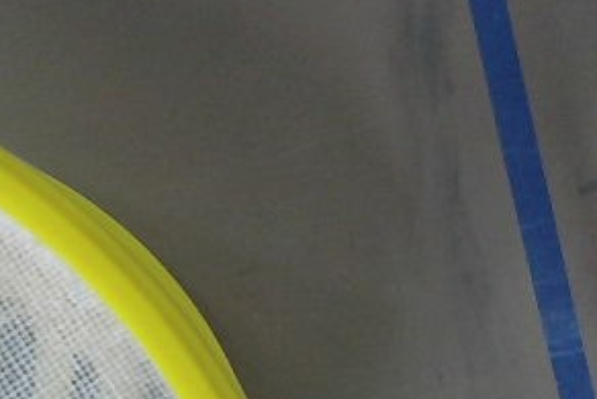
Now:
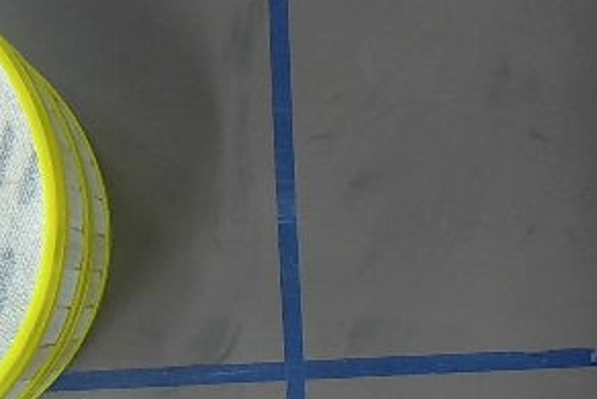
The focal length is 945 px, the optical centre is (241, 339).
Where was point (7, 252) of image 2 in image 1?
out of view
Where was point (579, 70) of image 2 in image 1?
out of view
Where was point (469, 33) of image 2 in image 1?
out of view
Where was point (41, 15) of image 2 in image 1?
[34, 63]
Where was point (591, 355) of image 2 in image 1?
out of view
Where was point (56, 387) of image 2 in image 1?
out of view
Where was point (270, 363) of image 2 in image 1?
out of view
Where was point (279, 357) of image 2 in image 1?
out of view
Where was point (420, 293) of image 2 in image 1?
out of view
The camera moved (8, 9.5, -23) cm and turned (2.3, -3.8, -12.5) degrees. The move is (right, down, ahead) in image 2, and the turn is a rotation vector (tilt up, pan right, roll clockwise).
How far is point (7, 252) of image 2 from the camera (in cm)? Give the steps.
In image 1: out of view, so can't triangulate
Depth ≈ 40.0 cm
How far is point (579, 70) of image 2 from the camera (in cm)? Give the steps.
In image 1: out of view, so can't triangulate
Depth ≈ 47.8 cm
